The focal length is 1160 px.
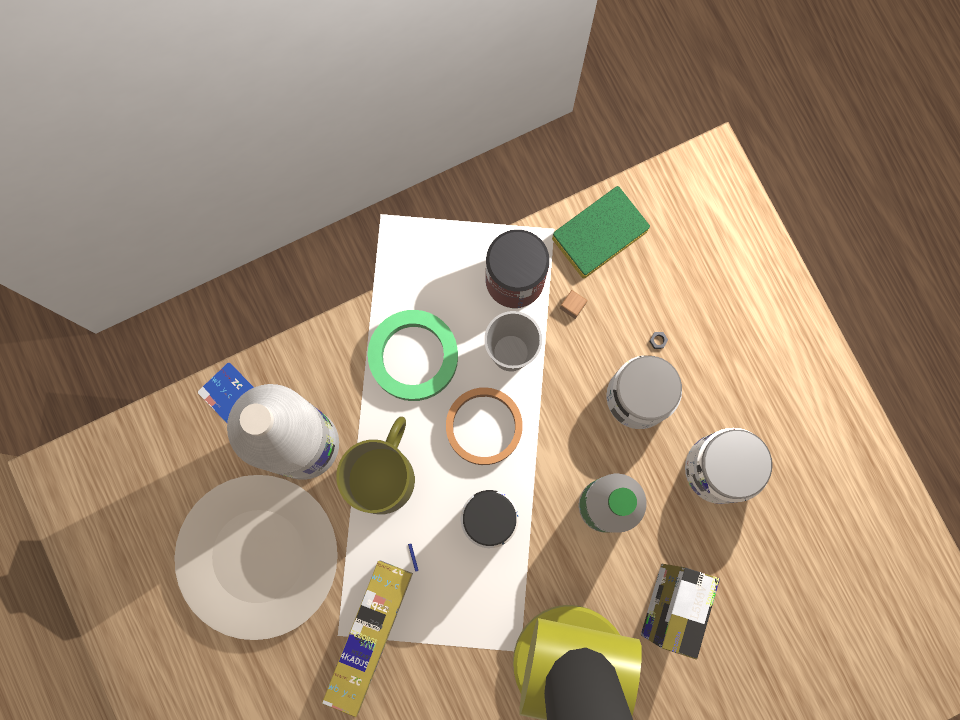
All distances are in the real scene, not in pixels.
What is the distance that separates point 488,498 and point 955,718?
1289mm

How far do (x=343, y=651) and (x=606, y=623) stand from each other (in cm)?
30.8

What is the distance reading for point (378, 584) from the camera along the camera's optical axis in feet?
4.459

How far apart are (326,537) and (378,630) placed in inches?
5.03

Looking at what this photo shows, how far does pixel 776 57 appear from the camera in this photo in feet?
7.550

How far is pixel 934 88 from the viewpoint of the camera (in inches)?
90.25

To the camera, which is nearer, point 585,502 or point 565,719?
point 565,719

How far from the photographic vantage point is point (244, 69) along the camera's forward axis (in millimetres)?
1483

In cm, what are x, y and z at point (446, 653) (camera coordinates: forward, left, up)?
(138.5, 4.0, -35.1)

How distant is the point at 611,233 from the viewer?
1433 mm

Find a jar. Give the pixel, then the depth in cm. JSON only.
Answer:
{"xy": [728, 466], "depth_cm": 131.4}

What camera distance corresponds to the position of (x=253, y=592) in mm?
1391

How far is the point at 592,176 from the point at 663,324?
878 mm

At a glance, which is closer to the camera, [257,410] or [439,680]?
[257,410]

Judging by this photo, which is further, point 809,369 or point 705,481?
point 809,369

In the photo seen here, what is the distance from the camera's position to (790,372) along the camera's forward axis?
1436 mm

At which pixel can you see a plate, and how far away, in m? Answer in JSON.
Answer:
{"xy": [256, 557], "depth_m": 1.397}

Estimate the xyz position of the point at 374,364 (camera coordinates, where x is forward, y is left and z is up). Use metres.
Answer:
(1.411, 0.128, -0.005)

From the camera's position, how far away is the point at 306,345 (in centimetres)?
144.0
